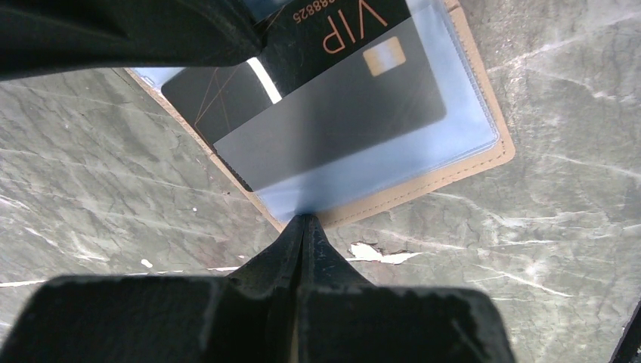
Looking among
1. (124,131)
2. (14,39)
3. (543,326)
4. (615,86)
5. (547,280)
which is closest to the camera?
(14,39)

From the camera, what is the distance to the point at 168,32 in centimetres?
7.8

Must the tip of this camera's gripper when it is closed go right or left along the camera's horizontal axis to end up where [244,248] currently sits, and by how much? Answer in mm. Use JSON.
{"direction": "left", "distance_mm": 33}

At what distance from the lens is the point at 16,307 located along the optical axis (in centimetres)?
24.0

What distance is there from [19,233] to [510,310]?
281 mm

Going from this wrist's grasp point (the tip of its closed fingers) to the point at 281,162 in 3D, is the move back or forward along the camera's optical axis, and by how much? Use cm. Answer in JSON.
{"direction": "back", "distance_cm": 1.9}

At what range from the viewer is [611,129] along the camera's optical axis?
113mm

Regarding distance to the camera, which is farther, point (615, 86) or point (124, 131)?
point (124, 131)

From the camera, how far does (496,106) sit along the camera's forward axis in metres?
0.113

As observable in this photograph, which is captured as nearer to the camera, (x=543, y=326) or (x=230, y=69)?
(x=230, y=69)

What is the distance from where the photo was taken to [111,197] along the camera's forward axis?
0.529 feet

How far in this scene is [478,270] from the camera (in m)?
0.161

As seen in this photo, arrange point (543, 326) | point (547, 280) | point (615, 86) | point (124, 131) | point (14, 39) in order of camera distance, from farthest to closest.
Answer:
point (543, 326), point (547, 280), point (124, 131), point (615, 86), point (14, 39)

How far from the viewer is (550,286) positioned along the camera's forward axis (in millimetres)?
161

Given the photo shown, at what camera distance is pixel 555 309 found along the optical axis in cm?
17.1

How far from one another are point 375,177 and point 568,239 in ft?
0.305

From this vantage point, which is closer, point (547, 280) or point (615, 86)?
point (615, 86)

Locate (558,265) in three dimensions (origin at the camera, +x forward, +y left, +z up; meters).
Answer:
(0.153, -0.113, -0.039)

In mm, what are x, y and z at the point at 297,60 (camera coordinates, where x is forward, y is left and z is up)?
(106, 7, 40)

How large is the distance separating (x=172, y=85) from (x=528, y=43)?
11.9cm

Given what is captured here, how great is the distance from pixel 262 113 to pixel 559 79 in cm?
10.0

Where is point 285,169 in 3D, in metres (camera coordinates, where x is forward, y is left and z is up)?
(0.132, 0.014, 0.006)

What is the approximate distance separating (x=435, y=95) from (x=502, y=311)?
135mm

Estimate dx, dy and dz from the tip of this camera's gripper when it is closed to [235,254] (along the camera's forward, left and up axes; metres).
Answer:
(0.026, 0.039, -0.021)

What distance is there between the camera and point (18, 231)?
18.7cm

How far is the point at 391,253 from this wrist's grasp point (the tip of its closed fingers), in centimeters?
4.6
